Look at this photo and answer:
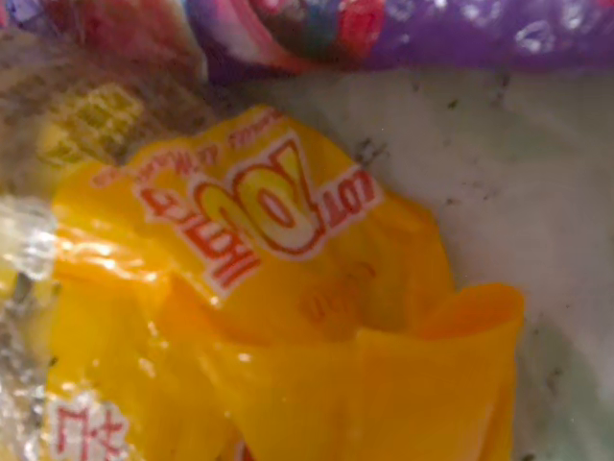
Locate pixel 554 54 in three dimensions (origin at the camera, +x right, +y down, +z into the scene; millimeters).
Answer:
(30, -19, 80)

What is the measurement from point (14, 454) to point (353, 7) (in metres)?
0.077

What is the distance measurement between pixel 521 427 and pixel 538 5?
0.217 ft

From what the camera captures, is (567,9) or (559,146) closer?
(567,9)

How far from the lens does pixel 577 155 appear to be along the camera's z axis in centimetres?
9.9

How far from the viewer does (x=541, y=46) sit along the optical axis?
0.081m

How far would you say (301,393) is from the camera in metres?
0.082

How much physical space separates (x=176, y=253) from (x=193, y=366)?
0.014m

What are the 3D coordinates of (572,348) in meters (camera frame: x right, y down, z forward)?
(0.044, 0.019, 0.103)

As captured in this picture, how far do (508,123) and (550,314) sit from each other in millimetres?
30

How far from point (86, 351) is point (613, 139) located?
8.1 centimetres

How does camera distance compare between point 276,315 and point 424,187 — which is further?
point 424,187

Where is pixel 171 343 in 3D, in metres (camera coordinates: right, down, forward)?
(-0.018, 0.015, 0.086)

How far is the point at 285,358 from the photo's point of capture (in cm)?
8.1

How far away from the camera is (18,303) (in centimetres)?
9.2

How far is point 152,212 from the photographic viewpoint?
0.090 metres

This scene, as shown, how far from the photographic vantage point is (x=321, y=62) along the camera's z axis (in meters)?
0.107

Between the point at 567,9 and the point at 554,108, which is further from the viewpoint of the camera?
the point at 554,108

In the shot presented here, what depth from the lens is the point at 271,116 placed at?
0.114 m

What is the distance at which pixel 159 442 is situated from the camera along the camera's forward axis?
8.9cm

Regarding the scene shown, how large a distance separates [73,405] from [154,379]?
0.042 ft
